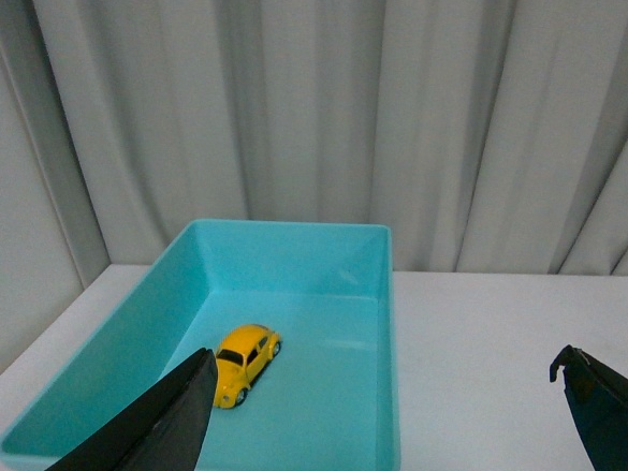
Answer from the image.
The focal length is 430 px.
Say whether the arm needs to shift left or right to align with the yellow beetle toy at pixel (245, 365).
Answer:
Left
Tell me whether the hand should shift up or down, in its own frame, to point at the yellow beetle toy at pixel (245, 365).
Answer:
Down
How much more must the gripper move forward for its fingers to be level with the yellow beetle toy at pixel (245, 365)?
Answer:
20.5 cm
